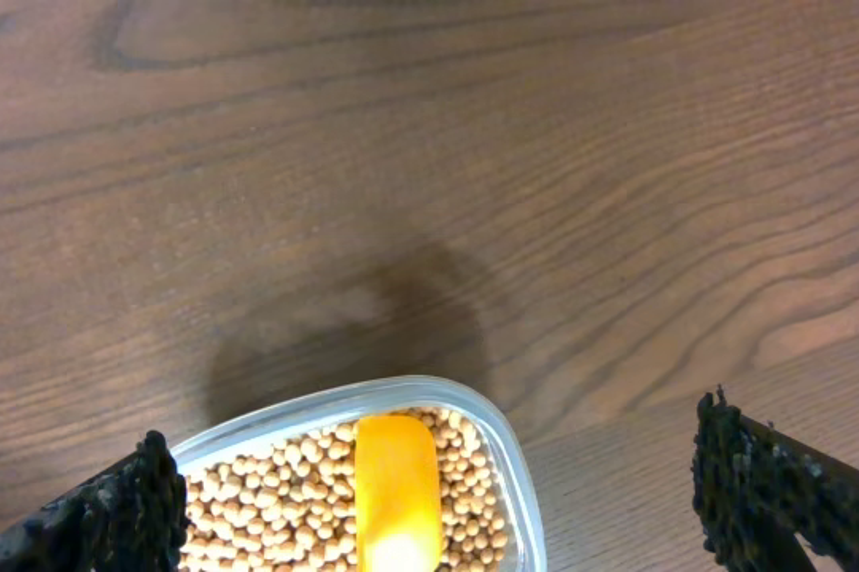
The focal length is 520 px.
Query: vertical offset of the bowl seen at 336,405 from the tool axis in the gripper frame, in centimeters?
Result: Down: 5.6 cm.
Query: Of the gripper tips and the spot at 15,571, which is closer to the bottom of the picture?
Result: The spot at 15,571.
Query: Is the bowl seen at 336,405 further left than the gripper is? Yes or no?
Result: Yes.
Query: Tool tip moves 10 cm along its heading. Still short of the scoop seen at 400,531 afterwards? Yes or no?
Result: No.
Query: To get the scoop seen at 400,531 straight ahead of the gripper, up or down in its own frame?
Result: Down.
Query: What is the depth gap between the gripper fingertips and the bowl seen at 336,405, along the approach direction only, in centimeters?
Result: 9.1 cm.
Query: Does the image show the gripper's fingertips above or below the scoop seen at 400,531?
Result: Above.
